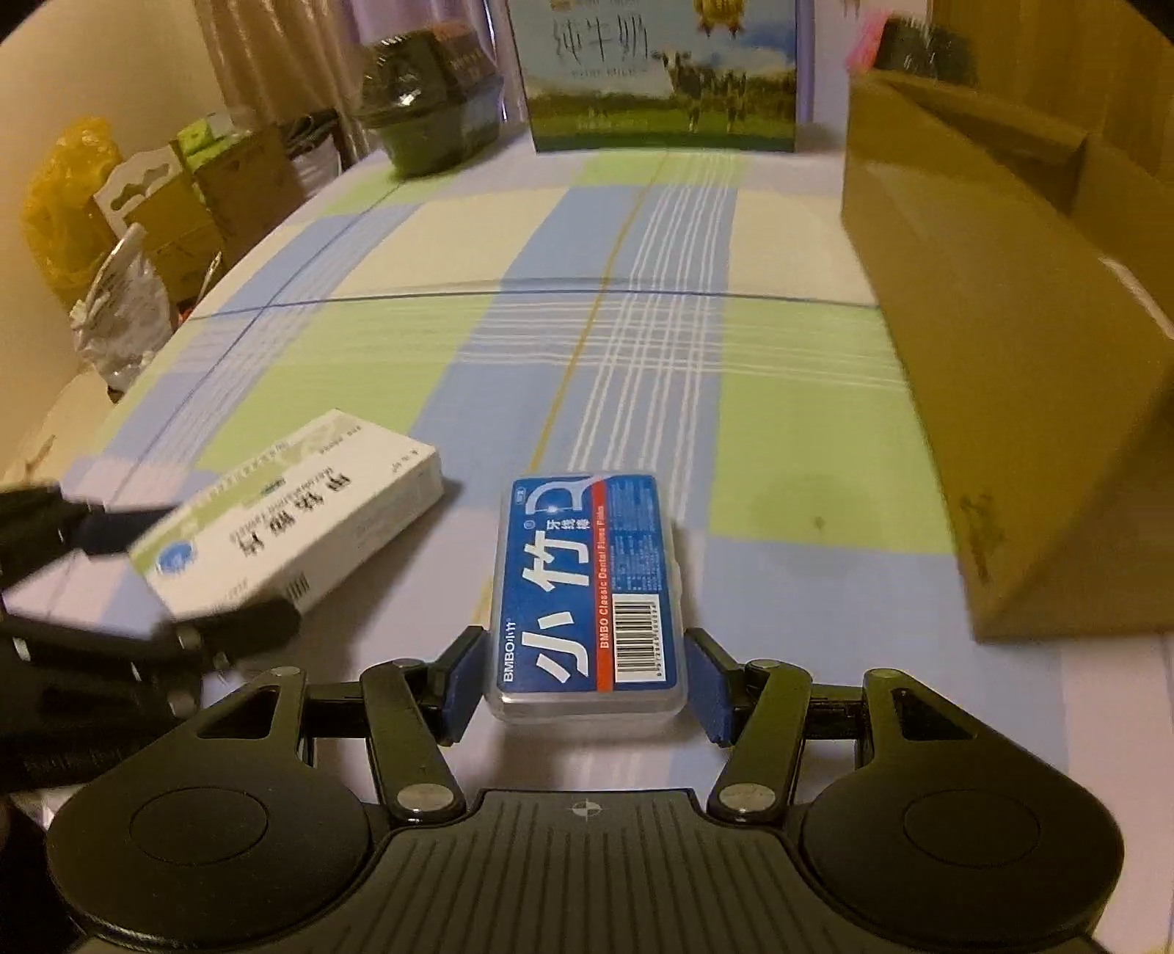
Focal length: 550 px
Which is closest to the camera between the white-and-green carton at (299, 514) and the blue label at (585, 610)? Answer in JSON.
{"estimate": "blue label"}
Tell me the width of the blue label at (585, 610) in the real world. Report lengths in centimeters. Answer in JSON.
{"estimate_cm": 4.3}
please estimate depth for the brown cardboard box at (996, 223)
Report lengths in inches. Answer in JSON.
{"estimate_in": 5.0}
